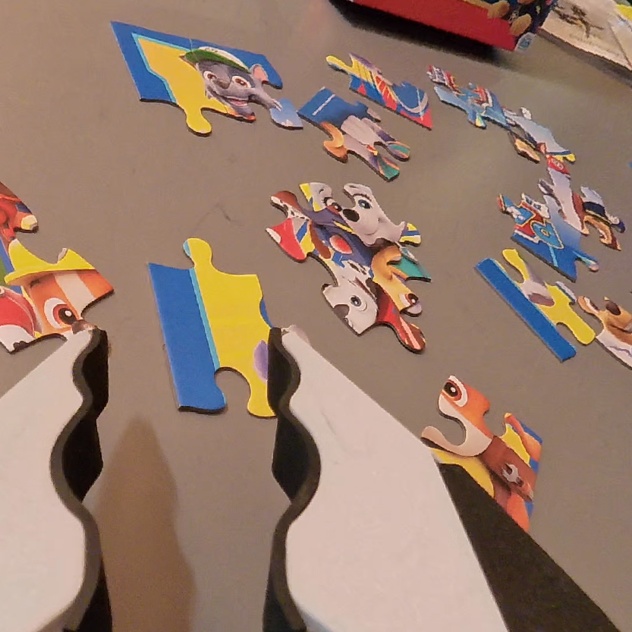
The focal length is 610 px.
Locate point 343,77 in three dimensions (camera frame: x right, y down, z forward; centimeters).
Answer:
(0.9, -13.4, 38.7)

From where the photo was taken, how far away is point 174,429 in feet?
0.565

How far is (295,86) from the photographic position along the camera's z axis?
1.151ft

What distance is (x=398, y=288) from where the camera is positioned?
273 millimetres

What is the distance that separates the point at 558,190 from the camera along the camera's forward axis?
43.8 cm

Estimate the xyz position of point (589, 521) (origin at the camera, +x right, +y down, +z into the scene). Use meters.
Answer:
(0.098, 0.079, 0.245)

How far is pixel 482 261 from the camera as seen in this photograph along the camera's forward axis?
0.330 meters

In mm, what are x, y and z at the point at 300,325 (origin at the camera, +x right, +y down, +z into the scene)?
(-9, 5, 231)

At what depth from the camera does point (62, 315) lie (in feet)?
0.574

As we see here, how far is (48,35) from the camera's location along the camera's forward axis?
26.5 centimetres

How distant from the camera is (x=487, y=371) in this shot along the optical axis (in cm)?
27.3

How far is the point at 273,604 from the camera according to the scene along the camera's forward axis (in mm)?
131
